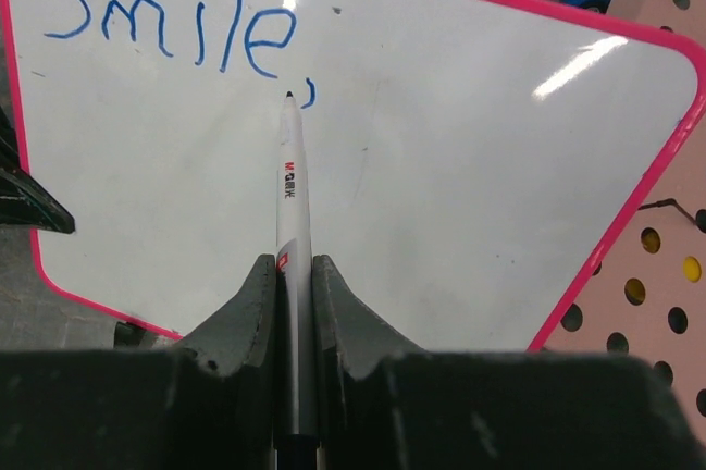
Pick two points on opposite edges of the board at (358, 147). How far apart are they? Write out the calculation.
Physical span ≈ 35.7 cm
Opposite edges: (17, 130), (667, 163)
Span in the image = √((667 − 17)² + (163 − 130)²) = 651 px
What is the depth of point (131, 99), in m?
0.266
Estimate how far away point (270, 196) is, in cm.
27.0
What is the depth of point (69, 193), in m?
0.315
